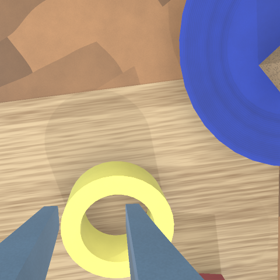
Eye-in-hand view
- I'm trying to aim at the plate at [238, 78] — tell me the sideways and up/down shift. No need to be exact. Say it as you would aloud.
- Right fifteen centimetres; up seven centimetres.
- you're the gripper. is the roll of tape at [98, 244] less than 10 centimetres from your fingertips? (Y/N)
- N.
